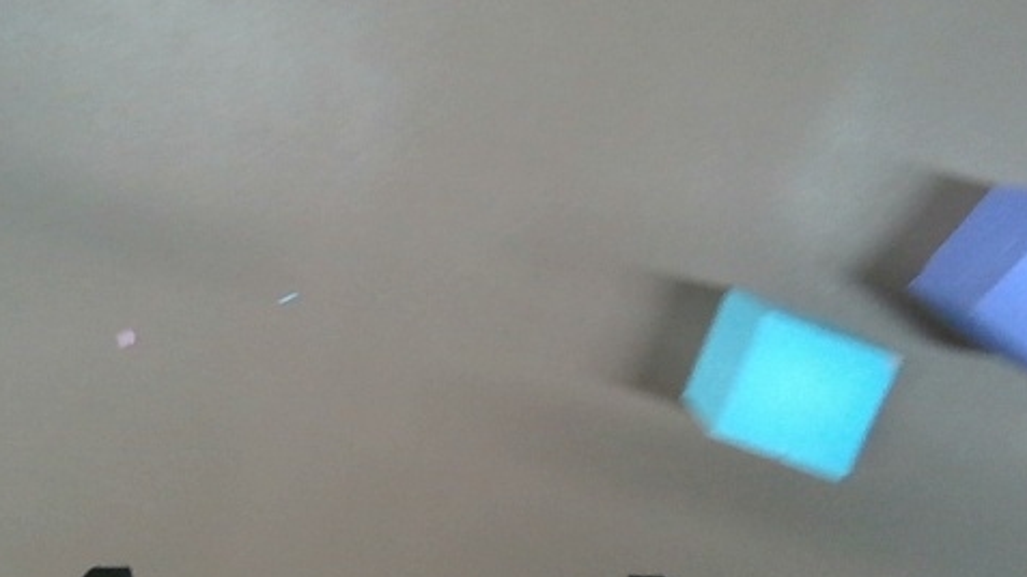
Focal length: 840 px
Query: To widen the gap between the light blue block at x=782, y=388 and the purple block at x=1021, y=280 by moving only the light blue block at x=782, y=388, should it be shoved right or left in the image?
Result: Left
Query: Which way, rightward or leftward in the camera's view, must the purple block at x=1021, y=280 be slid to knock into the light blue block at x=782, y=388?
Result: Leftward
